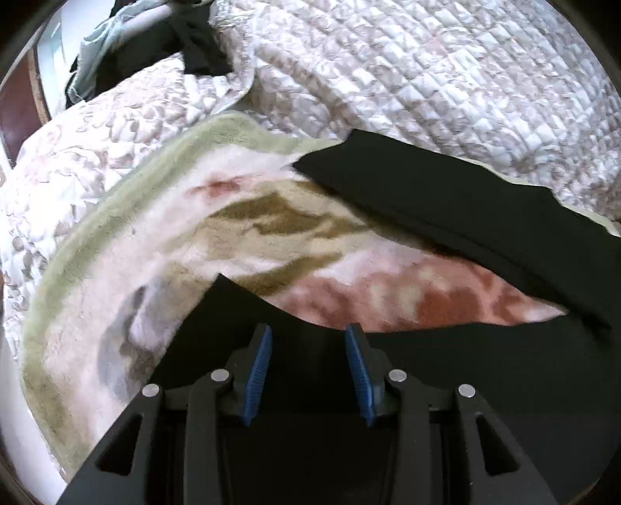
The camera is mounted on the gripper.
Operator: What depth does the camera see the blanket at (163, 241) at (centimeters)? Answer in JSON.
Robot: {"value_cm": 17.6}
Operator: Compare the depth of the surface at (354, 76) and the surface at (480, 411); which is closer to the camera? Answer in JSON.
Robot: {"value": "surface at (480, 411)"}
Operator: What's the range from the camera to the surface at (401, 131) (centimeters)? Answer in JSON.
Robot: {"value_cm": 29.1}
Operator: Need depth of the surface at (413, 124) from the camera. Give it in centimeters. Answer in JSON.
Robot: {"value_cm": 27.7}
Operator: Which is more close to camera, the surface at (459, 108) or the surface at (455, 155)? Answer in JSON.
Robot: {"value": "surface at (459, 108)"}
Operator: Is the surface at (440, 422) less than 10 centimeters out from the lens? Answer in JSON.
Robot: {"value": true}
